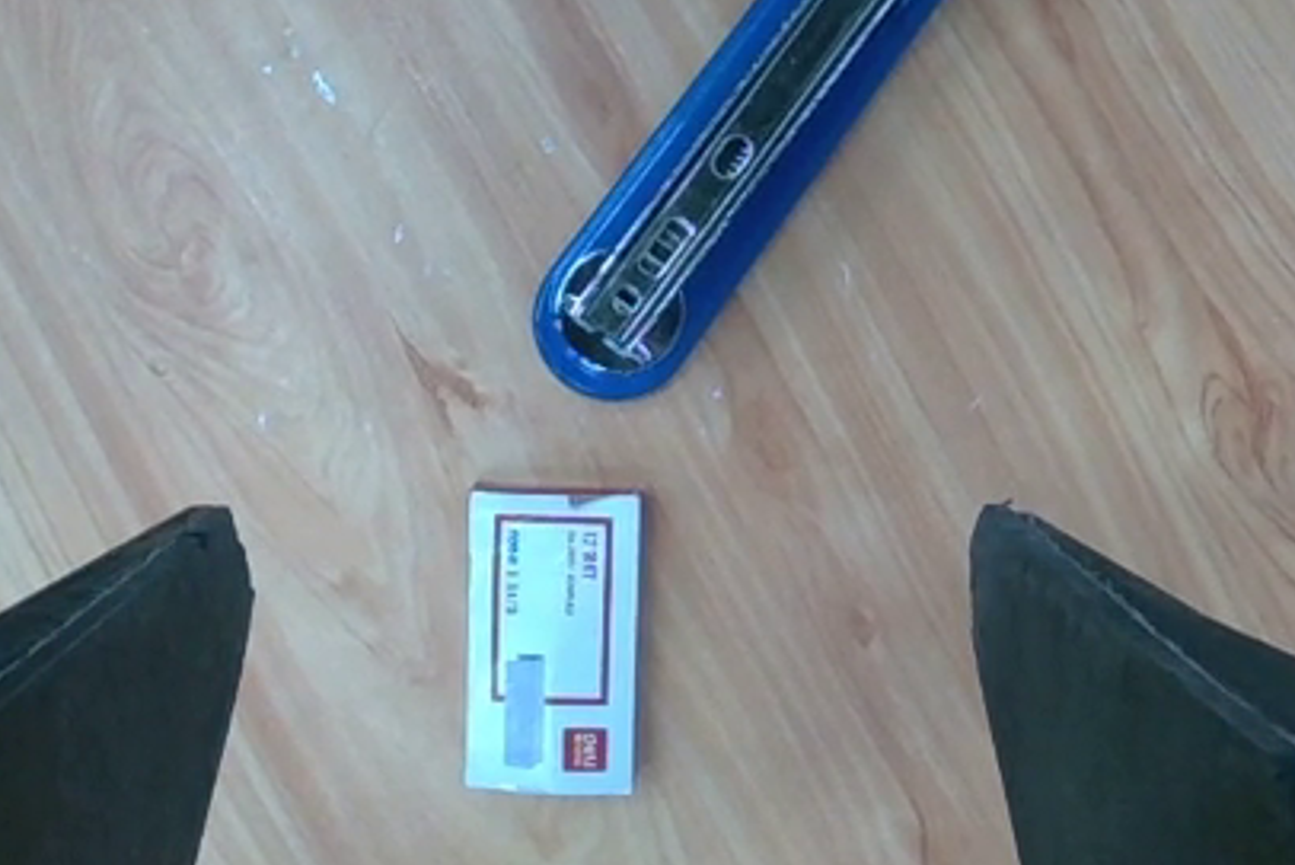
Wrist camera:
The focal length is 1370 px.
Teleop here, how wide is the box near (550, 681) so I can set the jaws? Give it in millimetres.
38
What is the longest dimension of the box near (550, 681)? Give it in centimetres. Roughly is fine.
7
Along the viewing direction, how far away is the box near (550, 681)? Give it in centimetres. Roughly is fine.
31
